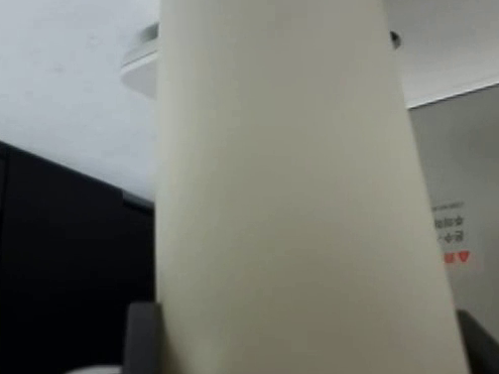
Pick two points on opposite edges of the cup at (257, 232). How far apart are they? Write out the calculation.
Actual size ≈ 5.7 cm
Edges: (156, 256), (427, 193)
Size in pixels = sqrt((427 - 156)^2 + (256 - 193)^2) = 278 px
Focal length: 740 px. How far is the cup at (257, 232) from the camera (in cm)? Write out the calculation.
Distance = focal length * actual size / size in pixels = 740 * 5.7 / 278 = 15.2 cm
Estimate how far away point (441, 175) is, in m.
0.299
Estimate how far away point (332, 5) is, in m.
0.164
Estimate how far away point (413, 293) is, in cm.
13.7
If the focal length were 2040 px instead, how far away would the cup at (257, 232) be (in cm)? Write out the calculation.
Distance = focal length * actual size / size in pixels = 2040 * 5.7 / 278 = 41.8 cm
